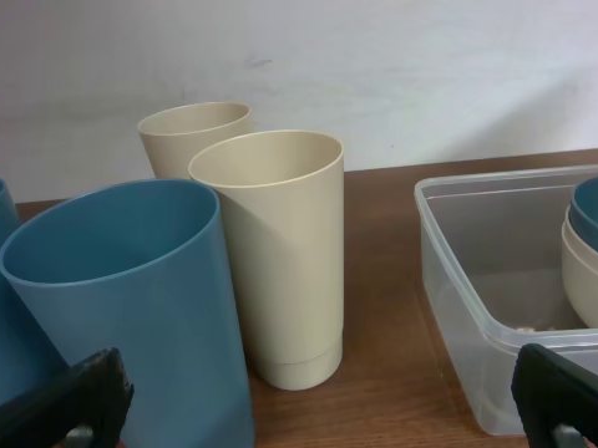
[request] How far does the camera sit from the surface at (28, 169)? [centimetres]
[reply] The camera is 62 cm from the surface at (28, 169).
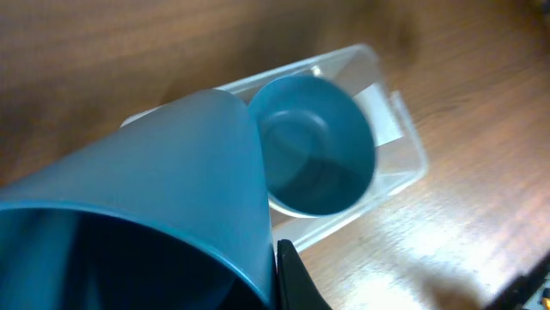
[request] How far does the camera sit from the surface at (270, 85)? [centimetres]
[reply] The camera is 31 cm from the surface at (270, 85).
